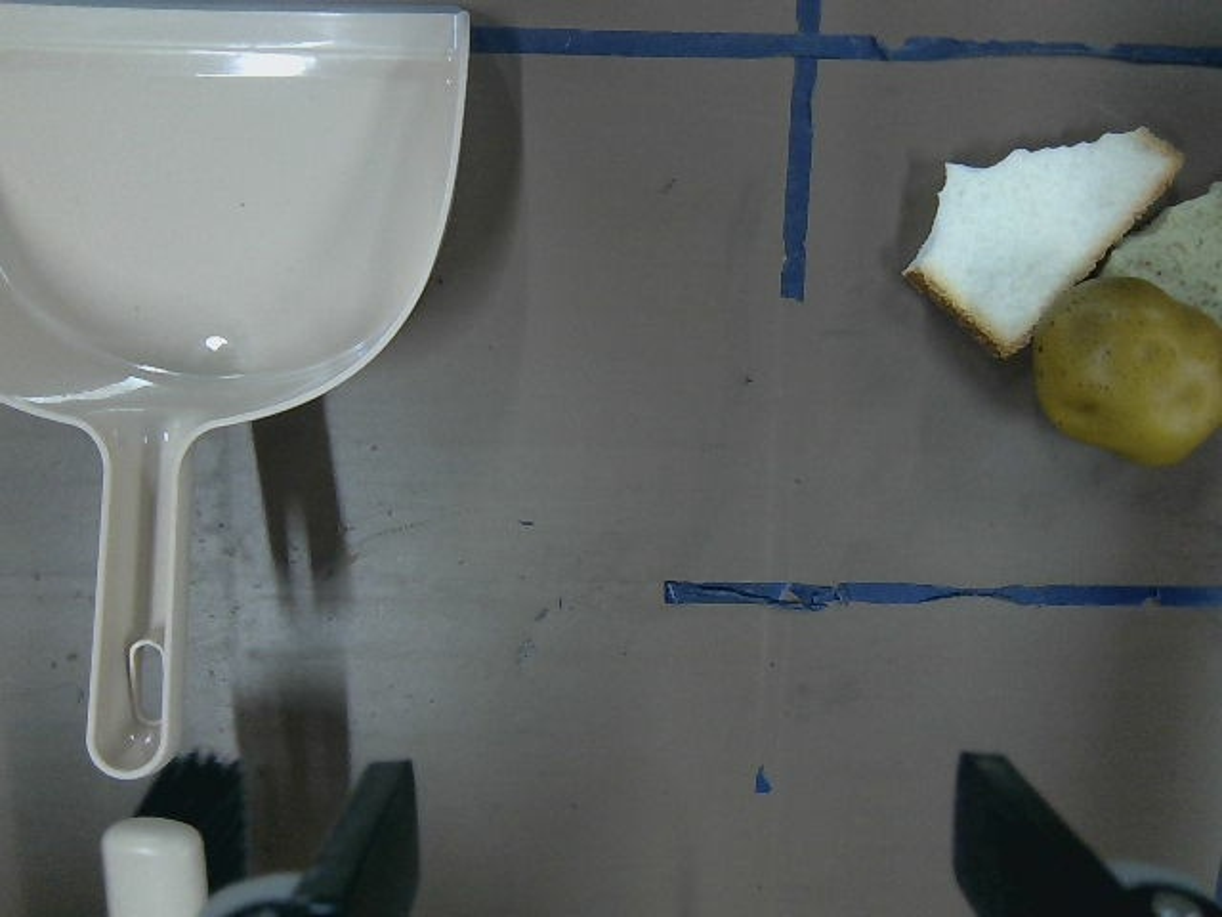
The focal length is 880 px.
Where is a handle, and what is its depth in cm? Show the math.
Pixel: (134, 726)
Opposite edges: (136, 776), (143, 413)
Apparent size = √((143 − 136)² + (776 − 413)²) = 363 px
Physical size ≈ 13.4 cm
Depth = focal length × physical size / apparent size = 880 × 13.4 / 363 = 32.5 cm
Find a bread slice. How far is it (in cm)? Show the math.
Pixel: (1024, 224)
Opposite edges: (988, 166), (1095, 263)
Apparent size = √((1095 − 988)² + (263 − 166)²) = 144 px
Physical size ≈ 6.2 cm
Depth = focal length × physical size / apparent size = 880 × 6.2 / 144 = 37.9 cm
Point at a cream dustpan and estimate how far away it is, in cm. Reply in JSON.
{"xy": [226, 176], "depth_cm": 37.4}
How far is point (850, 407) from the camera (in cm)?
39.8
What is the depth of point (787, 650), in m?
0.42
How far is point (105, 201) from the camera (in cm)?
37.5
